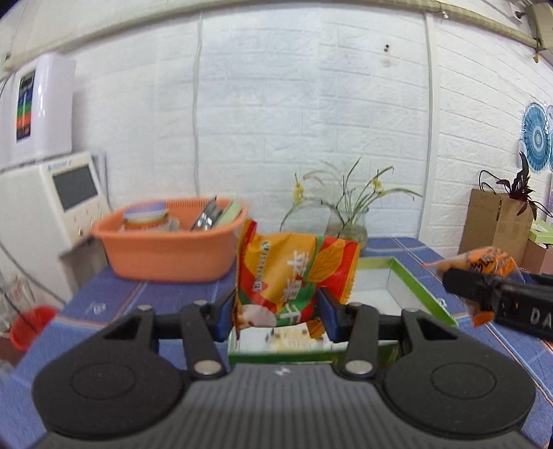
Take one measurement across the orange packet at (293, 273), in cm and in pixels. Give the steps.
True span ≈ 5.4 cm
Edges: (283, 326), (302, 233)
Span in the image = √((302 - 283)² + (326 - 233)²) = 95 px
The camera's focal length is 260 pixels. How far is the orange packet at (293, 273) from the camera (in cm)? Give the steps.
Distance from the camera = focal length × true span / span in the image = 260 × 5.4 / 95 = 14.8 cm
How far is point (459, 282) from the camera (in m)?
0.138
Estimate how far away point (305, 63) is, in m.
0.572
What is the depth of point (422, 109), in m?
0.626
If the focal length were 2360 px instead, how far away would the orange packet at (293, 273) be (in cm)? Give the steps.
Distance from the camera = focal length × true span / span in the image = 2360 × 5.4 / 95 = 134.1 cm
